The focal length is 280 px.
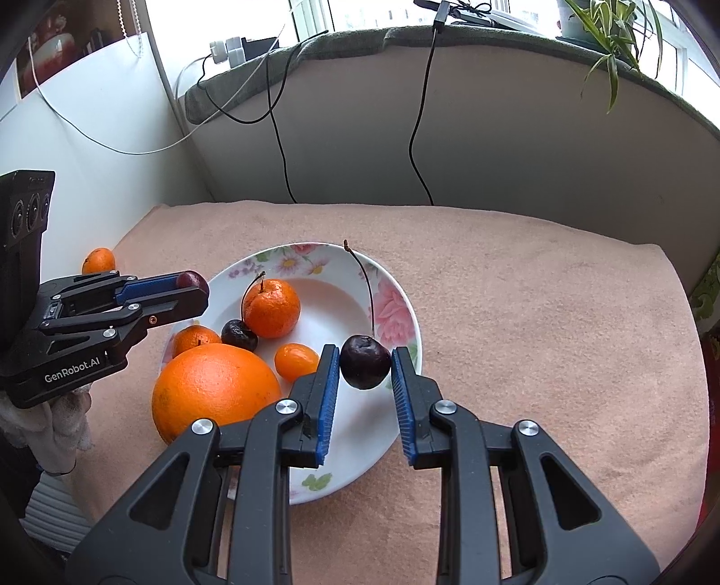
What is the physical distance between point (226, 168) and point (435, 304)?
20.21 inches

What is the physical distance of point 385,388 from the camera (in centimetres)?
13.6

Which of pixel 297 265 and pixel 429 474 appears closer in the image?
pixel 429 474

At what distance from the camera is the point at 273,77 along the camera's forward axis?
316 millimetres

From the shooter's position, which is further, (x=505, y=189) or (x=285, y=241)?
(x=505, y=189)

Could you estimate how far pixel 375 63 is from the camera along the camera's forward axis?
0.273m

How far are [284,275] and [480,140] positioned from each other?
0.977 feet

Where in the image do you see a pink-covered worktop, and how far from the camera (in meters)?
(539,338), 0.157 meters

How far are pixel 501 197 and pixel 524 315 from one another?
0.249 m

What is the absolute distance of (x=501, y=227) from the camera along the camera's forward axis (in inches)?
9.12

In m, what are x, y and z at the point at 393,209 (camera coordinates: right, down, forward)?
(0.032, -0.076, 0.274)

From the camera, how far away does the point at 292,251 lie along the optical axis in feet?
0.682

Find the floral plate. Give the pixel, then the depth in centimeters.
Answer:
(397, 291), 16.3 centimeters

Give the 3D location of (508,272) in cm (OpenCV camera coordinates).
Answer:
(11.5, -0.9, 19.7)

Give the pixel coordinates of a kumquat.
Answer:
(295, 359)

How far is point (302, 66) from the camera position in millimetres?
296

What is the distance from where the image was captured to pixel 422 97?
0.273 metres

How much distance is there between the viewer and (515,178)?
32.3 cm

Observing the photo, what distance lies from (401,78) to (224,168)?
0.398 meters

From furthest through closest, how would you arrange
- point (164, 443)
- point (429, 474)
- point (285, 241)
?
point (285, 241) > point (164, 443) > point (429, 474)
